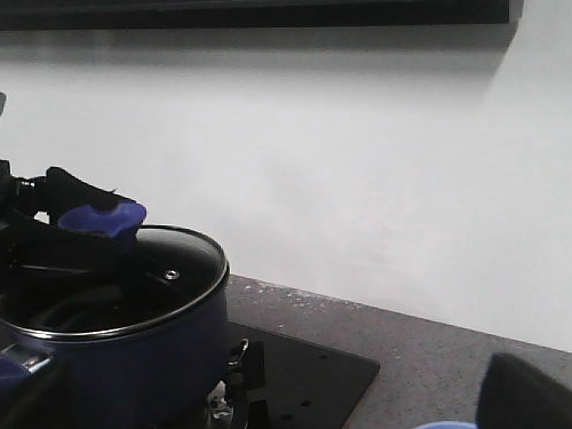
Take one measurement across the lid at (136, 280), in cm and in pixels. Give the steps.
Real span ≈ 15.9 cm
Edges: (12, 328), (221, 248)
Apparent span = √((221 - 12)² + (328 - 248)²) = 224 px
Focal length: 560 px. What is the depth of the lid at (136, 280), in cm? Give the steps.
Depth = focal length · real span / apparent span = 560 · 15.9 / 224 = 39.8 cm
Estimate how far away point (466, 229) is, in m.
0.534
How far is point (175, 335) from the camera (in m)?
0.366
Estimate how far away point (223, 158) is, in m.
0.648
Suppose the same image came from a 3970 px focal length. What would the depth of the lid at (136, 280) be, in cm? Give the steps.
Depth = focal length · real span / apparent span = 3970 · 15.9 / 224 = 281.8 cm
